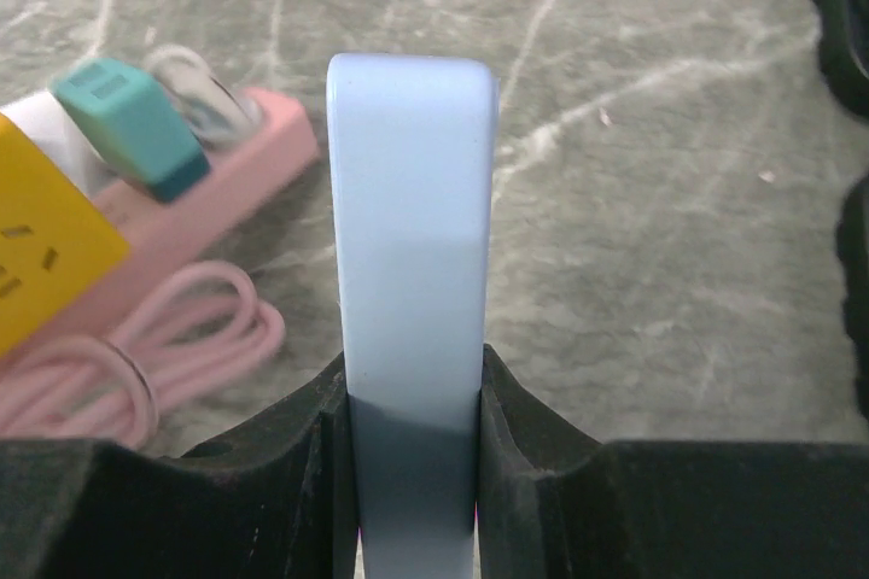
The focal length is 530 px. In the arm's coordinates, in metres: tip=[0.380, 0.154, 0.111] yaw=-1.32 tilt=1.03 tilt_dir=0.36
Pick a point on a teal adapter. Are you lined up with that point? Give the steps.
Teal adapter: pixel (127, 127)
Going straight down, the gripper lands at: (422, 352)
Offset right in the picture ≈ -0.109 m
Offset up in the picture ≈ 0.081 m
Picture right, in the arm's axes = (cos(yaw), sin(yaw)) = (cos(-1.32), sin(-1.32)) = (0.248, -0.969)
Picture up, in the arm's axes = (-sin(yaw), cos(yaw)) = (0.969, 0.248)
Move = offset right · picture right + offset up · picture up = -0.109 · (0.248, -0.969) + 0.081 · (0.969, 0.248) = (0.051, 0.126) m
Goal = tip + move = (0.380, 0.154) + (0.051, 0.126) = (0.431, 0.280) m
Length of the move = √(0.051² + 0.126²) = 0.136 m
Lined up (within 0.02 m)? 0.136 ≥ 0.02, so no
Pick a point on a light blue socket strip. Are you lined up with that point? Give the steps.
Light blue socket strip: pixel (410, 229)
Going straight down, the gripper lands at: (422, 352)
Offset right in the picture ≈ 0.012 m (as if seen from straight overhead; perspective puts the point's pixel left of the landing spot)
Offset up in the picture ≈ 0.020 m
Picture right, in the arm's axes = (cos(yaw), sin(yaw)) = (cos(-1.32), sin(-1.32)) = (0.248, -0.969)
Picture up, in the arm's axes = (-sin(yaw), cos(yaw)) = (0.969, 0.248)
Move = offset right · picture right + offset up · picture up = 0.012 · (0.248, -0.969) + 0.020 · (0.969, 0.248) = (0.022, -0.007) m
Goal = tip + move = (0.380, 0.154) + (0.022, -0.007) = (0.402, 0.147) m
Length of the move = √(0.022² + (-0.007)²) = 0.023 m
Lined up (within 0.02 m)? 0.023 ≥ 0.02, so no
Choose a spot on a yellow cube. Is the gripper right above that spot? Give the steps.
Yellow cube: pixel (0, 241)
Going straight down, the gripper lands at: (422, 352)
Offset right in the picture ≈ -0.132 m
Offset up in the picture ≈ 0.035 m
Picture right, in the arm's axes = (cos(yaw), sin(yaw)) = (cos(-1.32), sin(-1.32)) = (0.248, -0.969)
Picture up, in the arm's axes = (-sin(yaw), cos(yaw)) = (0.969, 0.248)
Move = offset right · picture right + offset up · picture up = -0.132 · (0.248, -0.969) + 0.035 · (0.969, 0.248) = (0.001, 0.137) m
Goal = tip + move = (0.380, 0.154) + (0.001, 0.137) = (0.381, 0.291) m
Length of the move = √(0.001² + 0.137²) = 0.137 m
Lined up (within 0.02 m)? 0.137 ≥ 0.02, so no
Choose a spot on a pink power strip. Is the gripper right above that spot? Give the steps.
Pink power strip: pixel (223, 181)
Going straight down, the gripper lands at: (422, 352)
Offset right in the picture ≈ -0.098 m
Offset up in the picture ≈ 0.075 m
Picture right, in the arm's axes = (cos(yaw), sin(yaw)) = (cos(-1.32), sin(-1.32)) = (0.248, -0.969)
Picture up, in the arm's axes = (-sin(yaw), cos(yaw)) = (0.969, 0.248)
Move = offset right · picture right + offset up · picture up = -0.098 · (0.248, -0.969) + 0.075 · (0.969, 0.248) = (0.048, 0.114) m
Goal = tip + move = (0.380, 0.154) + (0.048, 0.114) = (0.428, 0.268) m
Length of the move = √(0.048² + 0.114²) = 0.124 m
Lined up (within 0.02 m)? 0.124 ≥ 0.02, so no
